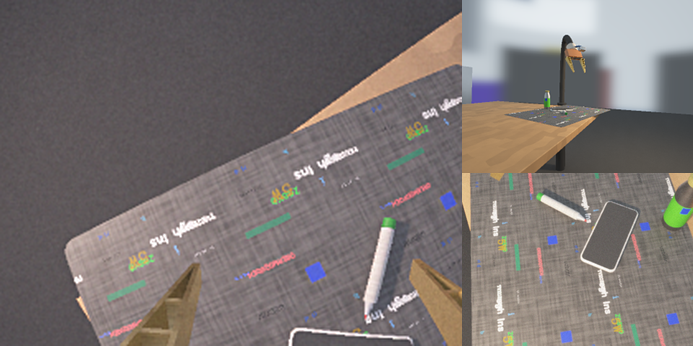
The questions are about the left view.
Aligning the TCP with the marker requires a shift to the right.
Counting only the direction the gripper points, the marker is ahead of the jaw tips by 22cm.
